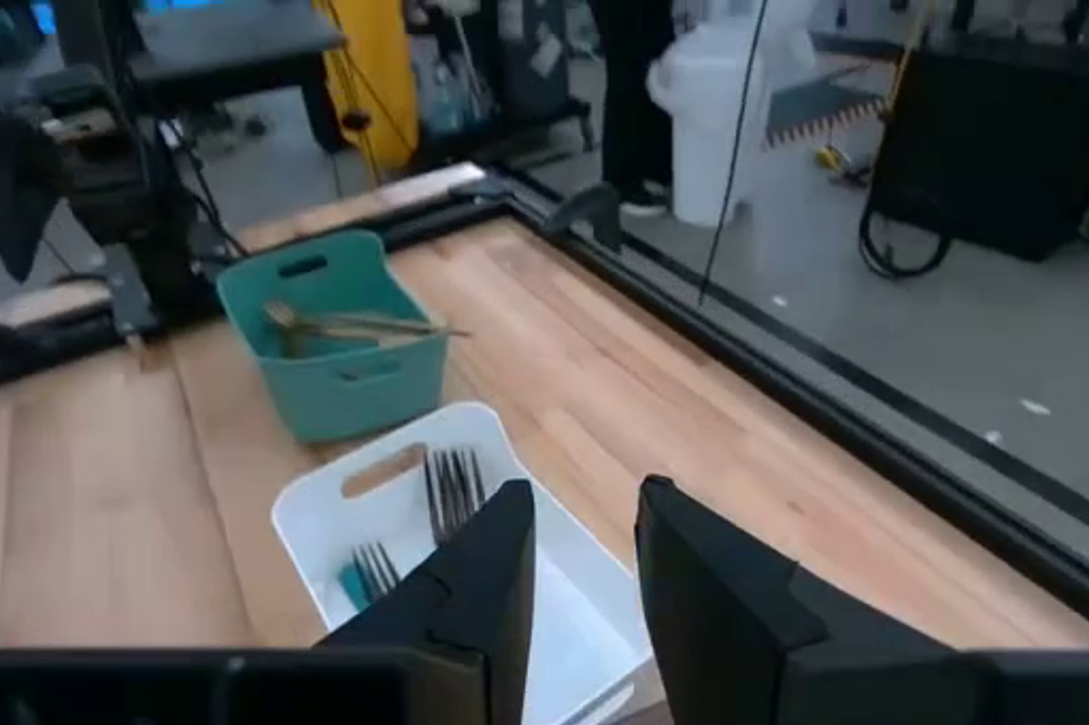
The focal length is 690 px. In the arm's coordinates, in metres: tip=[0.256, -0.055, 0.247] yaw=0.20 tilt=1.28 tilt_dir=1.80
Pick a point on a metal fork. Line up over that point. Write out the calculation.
Metal fork: at (454, 479)
Going straight down, the gripper lands: below the picture
Error right in the picture ≈ -0.076 m
Error up in the picture ≈ 0.225 m
Picture right, in the arm's axes = (cos(yaw), sin(yaw)) = (cos(0.20), sin(0.20)) = (0.980, 0.199)
Picture up, in the arm's axes = (-sin(yaw), cos(yaw)) = (-0.199, 0.980)
Move = error right × picture right + error up × picture up = -0.076 × (0.980, 0.199) + 0.225 × (-0.199, 0.980) = (-0.119, 0.205) m
New position = tip + move = (0.256, -0.055) + (-0.119, 0.205) = (0.137, 0.150) m
Length of the move = √((-0.119)² + 0.205²) = 0.237 m
Lined up to begin with (within 0.02 m)? 0.237 ≥ 0.02, so no
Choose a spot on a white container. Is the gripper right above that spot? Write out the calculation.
White container: at (590, 641)
Going straight down, the gripper lands: below the picture
Error right in the picture ≈ -0.001 m
Error up in the picture ≈ 0.139 m
Picture right, in the arm's axes = (cos(yaw), sin(yaw)) = (cos(0.20), sin(0.20)) = (0.980, 0.199)
Picture up, in the arm's axes = (-sin(yaw), cos(yaw)) = (-0.199, 0.980)
Move = error right × picture right + error up × picture up = -0.001 × (0.980, 0.199) + 0.139 × (-0.199, 0.980) = (-0.029, 0.136) m
New position = tip + move = (0.256, -0.055) + (-0.029, 0.136) = (0.227, 0.081) m
Length of the move = √((-0.029)² + 0.136²) = 0.139 m
Lined up (within 0.02 m)? 0.139 ≥ 0.02, so no
